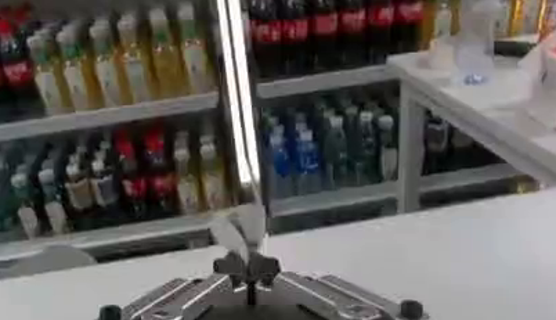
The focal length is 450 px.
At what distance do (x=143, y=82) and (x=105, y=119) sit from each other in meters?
0.13

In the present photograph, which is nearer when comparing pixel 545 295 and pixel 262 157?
pixel 545 295

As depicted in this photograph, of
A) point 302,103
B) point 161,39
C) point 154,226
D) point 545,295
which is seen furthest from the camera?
point 302,103

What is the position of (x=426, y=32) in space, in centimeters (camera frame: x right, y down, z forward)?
(37.0, -31.9, 118.2)

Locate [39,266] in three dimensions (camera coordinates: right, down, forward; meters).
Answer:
(-0.527, 0.235, 0.945)

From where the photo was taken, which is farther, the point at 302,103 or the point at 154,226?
the point at 302,103

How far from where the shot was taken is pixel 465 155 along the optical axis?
131.3 centimetres

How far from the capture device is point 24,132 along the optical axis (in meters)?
1.04

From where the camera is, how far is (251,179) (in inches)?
44.17

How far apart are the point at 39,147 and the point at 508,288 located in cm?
127.5

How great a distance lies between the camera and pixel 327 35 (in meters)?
1.12

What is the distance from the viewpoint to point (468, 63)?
0.80 m

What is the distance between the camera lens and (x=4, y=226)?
1.14m

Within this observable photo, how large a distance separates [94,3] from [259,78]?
1.892ft

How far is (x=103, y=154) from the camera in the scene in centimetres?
118.2

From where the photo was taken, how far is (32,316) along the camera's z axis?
1.161 feet

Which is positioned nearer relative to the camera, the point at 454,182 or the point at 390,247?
the point at 390,247

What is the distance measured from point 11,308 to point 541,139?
24.32 inches

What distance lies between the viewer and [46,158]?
124.2cm

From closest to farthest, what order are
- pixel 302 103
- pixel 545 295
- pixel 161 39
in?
pixel 545 295
pixel 161 39
pixel 302 103

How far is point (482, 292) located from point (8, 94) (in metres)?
1.09

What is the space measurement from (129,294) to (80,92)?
816 millimetres

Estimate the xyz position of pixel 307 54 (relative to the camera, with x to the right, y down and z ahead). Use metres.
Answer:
(0.071, -0.262, 1.150)
